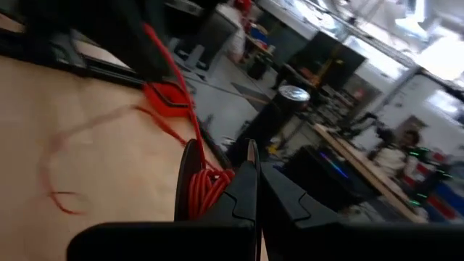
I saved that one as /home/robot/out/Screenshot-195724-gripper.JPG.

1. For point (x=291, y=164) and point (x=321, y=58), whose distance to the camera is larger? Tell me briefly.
Point (x=321, y=58), I'd say.
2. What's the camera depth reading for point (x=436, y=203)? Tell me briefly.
About 2.6 metres.
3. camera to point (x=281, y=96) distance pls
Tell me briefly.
1.0 metres or so.
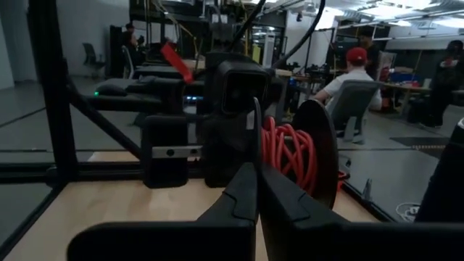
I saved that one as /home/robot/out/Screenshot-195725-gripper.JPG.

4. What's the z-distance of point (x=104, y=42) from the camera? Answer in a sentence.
I'd say 4.8 metres.
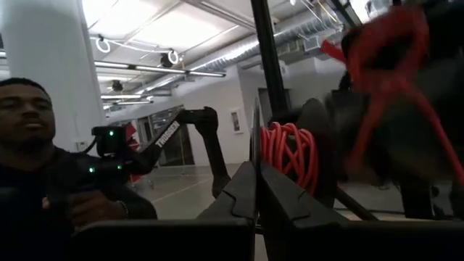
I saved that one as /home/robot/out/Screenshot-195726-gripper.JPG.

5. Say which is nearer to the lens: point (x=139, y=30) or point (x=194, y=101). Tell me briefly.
point (x=139, y=30)
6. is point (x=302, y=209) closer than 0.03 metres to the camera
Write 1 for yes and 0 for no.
0
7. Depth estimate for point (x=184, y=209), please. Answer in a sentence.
The depth is 3.4 metres.
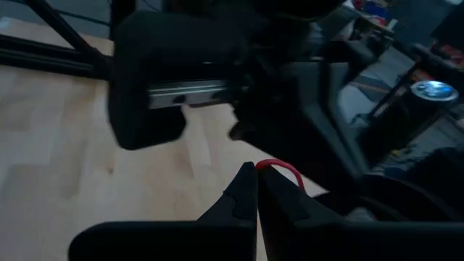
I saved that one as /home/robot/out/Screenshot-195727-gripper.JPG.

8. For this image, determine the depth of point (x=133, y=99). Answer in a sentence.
I'd estimate 0.1 metres.
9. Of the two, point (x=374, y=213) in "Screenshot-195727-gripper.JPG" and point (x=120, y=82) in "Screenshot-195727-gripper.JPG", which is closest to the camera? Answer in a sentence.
Point (x=120, y=82) in "Screenshot-195727-gripper.JPG" sits closer.
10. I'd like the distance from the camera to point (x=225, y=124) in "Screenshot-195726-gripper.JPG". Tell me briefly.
Roughly 5.8 metres from the viewpoint.
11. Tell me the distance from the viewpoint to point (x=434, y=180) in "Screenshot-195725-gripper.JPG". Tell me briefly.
Maybe 0.9 metres.
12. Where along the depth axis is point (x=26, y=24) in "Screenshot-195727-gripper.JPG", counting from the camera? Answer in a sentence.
I'd estimate 0.5 metres.
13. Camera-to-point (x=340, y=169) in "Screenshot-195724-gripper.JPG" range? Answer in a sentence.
I'd estimate 2.4 metres.
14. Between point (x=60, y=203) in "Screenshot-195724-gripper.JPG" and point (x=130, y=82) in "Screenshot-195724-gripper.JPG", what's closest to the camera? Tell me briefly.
Point (x=60, y=203) in "Screenshot-195724-gripper.JPG", I think.
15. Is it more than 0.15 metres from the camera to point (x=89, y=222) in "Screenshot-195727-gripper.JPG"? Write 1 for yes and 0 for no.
1
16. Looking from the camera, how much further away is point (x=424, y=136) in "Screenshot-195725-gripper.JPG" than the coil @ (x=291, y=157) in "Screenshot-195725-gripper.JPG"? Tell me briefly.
Estimated 4.0 metres.
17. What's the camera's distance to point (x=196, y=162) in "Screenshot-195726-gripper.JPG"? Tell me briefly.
Roughly 5.9 metres from the viewpoint.
